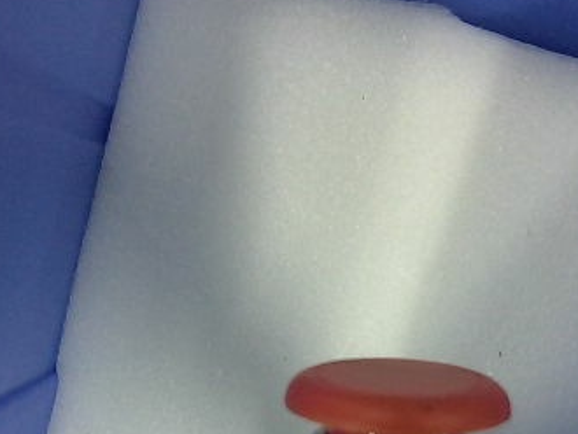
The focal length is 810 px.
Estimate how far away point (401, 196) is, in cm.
24.7
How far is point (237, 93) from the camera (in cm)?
24.3
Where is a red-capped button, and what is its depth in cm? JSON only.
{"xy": [384, 408], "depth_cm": 14.6}
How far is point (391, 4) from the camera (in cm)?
23.9
